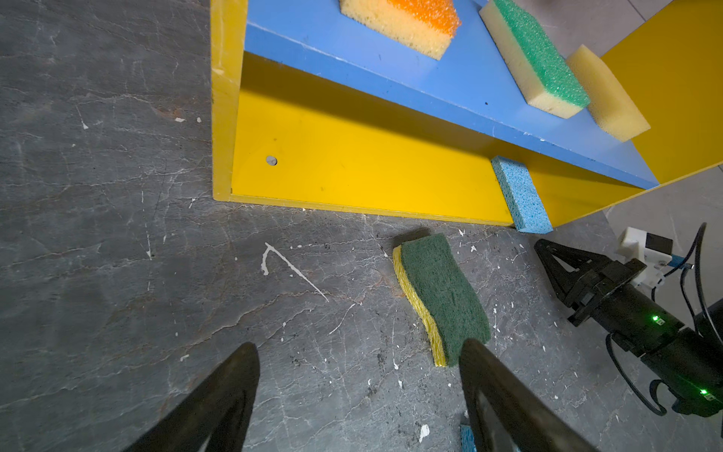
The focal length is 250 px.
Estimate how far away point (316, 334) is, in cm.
20.2
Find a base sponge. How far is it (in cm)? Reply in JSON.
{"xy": [616, 113], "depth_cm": 27.7}
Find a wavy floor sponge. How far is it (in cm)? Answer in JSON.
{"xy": [440, 294], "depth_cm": 24.5}
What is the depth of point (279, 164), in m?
0.234
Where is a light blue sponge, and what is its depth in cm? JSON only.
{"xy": [523, 200], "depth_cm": 38.6}
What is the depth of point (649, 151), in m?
0.323
